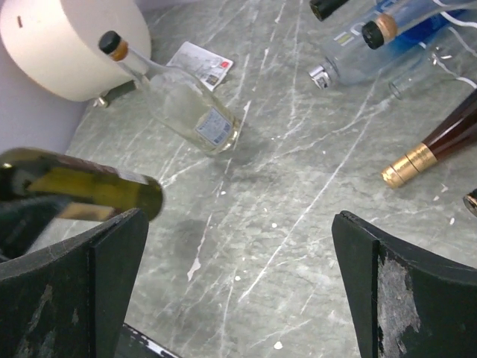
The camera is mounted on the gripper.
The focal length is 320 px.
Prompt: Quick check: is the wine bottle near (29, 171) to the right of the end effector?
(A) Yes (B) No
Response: (B)

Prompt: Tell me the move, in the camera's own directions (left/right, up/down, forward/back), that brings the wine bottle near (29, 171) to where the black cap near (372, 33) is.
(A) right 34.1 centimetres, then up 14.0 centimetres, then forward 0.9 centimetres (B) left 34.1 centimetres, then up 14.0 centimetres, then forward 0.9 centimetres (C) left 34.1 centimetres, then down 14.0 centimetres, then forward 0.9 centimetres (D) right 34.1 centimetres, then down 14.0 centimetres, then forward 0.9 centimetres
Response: (A)

